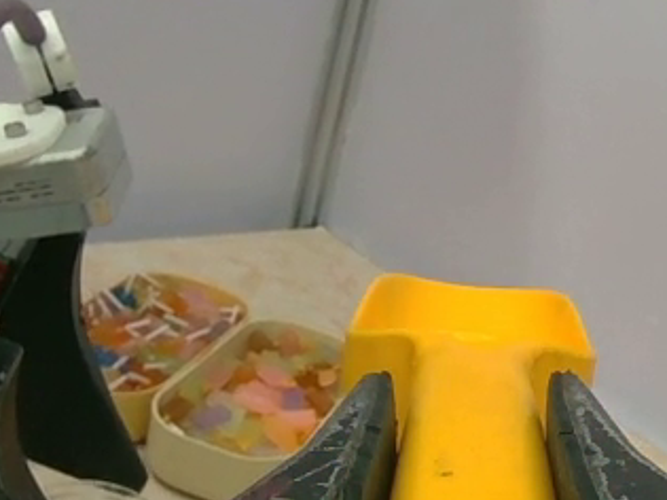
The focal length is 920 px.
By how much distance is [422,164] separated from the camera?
38.32 inches

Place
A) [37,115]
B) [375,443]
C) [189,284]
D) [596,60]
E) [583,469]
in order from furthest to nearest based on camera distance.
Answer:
[596,60] > [189,284] > [37,115] > [375,443] > [583,469]

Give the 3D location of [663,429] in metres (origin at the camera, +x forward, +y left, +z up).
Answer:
(0.774, -0.292, -0.159)

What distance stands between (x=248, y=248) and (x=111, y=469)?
0.57 meters

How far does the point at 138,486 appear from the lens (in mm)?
405

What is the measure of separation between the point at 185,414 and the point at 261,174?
1.580 ft

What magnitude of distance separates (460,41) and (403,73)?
8.6 centimetres

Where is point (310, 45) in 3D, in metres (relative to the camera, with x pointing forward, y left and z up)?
(1.020, 0.021, 0.221)

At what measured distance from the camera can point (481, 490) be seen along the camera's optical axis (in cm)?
9.7

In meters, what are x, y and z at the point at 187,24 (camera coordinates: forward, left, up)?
(0.923, 0.135, 0.216)

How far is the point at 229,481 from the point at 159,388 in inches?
3.20

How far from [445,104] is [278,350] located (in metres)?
0.36

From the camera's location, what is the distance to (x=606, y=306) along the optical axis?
0.81 metres

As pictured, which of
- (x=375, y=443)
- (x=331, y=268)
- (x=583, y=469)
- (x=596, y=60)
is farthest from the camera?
(x=331, y=268)

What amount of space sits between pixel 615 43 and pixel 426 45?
0.23 meters

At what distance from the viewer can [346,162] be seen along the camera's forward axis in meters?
1.06

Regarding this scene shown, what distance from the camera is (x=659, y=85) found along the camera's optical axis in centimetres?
75.7

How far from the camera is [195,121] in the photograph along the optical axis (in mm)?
976

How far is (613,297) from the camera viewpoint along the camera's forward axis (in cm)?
80.7

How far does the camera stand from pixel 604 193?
80.6cm

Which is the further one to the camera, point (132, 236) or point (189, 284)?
point (132, 236)

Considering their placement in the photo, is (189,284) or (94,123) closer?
(94,123)

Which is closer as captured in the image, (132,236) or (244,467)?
(244,467)
